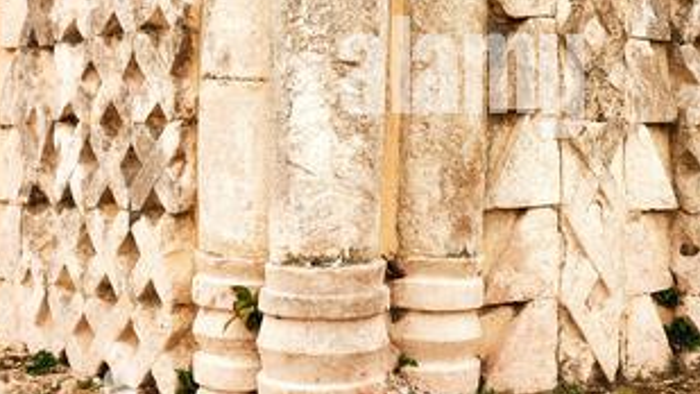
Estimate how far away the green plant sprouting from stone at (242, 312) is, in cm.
412.1
